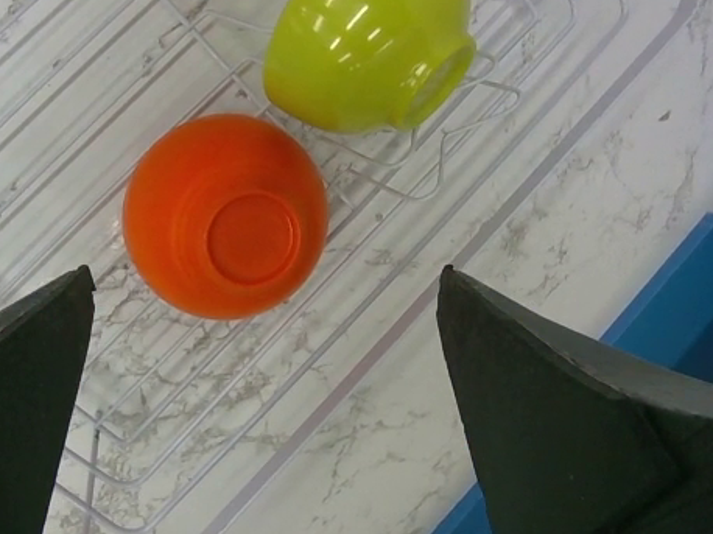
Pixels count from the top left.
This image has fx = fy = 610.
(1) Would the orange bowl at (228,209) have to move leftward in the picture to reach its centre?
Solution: no
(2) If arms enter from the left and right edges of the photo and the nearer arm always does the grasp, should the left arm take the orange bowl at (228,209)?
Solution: yes
